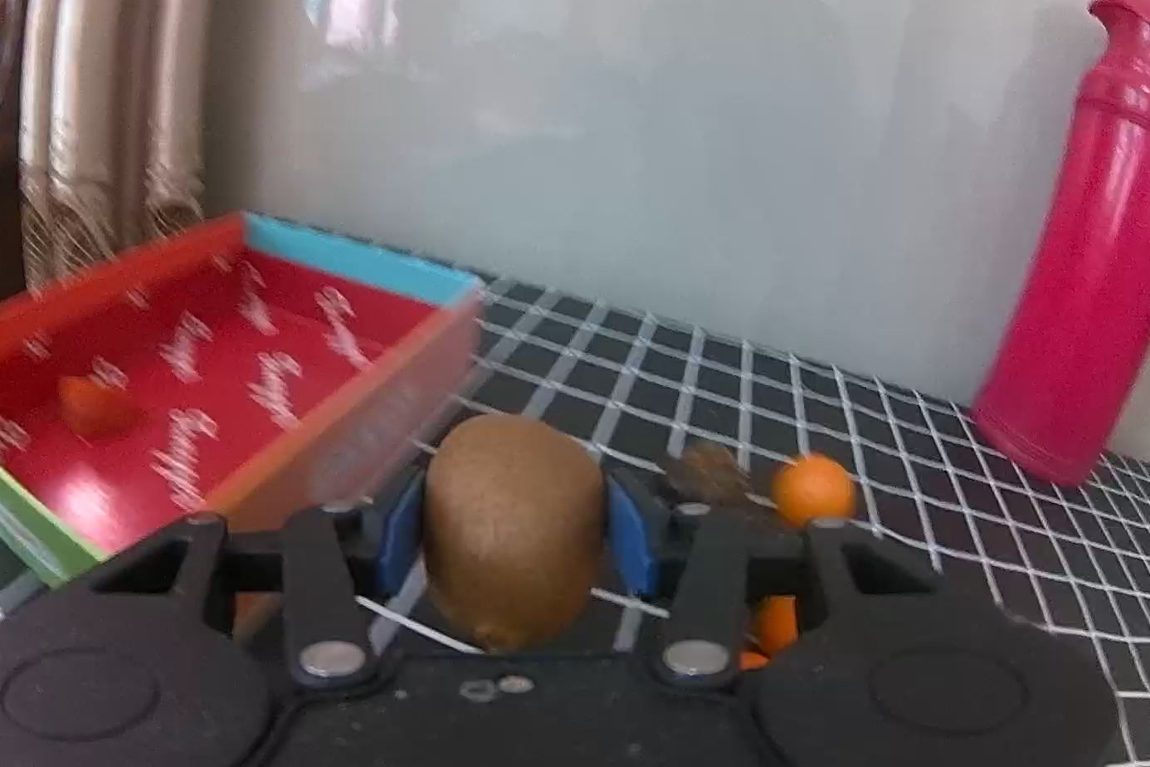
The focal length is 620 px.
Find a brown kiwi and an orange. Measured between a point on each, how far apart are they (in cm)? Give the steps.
Brown kiwi: at (515, 499), depth ≈ 10.8 cm
Orange: at (811, 488), depth ≈ 25.9 cm
Difference across the image ≈ 14.3 cm
Depth difference = 25.9 − 10.8 = 15.1 cm
Straight-line distance = √(difference across the image² + depth difference²) = √(14.3² + 15.1²) = 20.8 cm
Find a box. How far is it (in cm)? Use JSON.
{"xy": [285, 360], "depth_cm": 33.1}
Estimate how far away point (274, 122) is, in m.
0.576
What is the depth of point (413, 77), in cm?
51.6
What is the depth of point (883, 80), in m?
0.395
